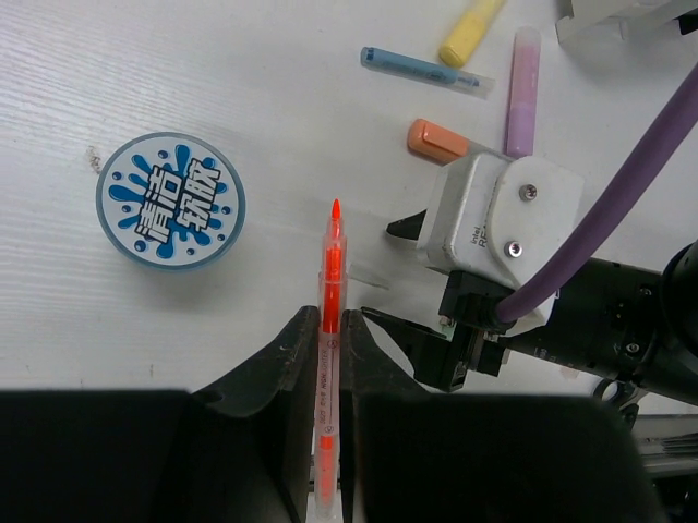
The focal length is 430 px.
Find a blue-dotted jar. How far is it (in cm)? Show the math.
Position in the image: (170, 195)
Opposite edges: (96, 201), (244, 201)
Apparent span = 244 − 96 = 148 px
Physical span ≈ 6.2 cm
Depth = focal length × physical span / apparent span = 430 × 6.2 / 148 = 18.0 cm
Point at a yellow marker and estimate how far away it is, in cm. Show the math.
Position in the image: (464, 38)
Opposite edges: (459, 20), (482, 37)
Apparent span = √((482 − 459)² + (37 − 20)²) = 29 px
Physical span ≈ 2.2 cm
Depth = focal length × physical span / apparent span = 430 × 2.2 / 29 = 32.6 cm
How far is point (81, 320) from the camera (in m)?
0.23
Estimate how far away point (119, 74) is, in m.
0.24
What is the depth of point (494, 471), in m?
0.03
